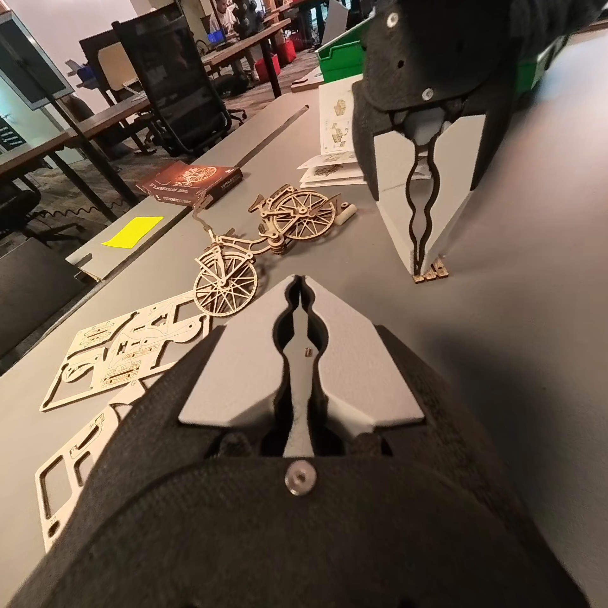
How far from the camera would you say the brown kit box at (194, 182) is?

Around 42.5 centimeters

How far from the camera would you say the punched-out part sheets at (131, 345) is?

Around 24.8 centimeters

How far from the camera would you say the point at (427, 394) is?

Around 7.1 centimeters

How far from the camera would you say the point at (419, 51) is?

Around 14.2 centimeters

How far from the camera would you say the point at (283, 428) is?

Around 16.3 centimeters

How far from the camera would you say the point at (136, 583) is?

Around 3.8 centimeters

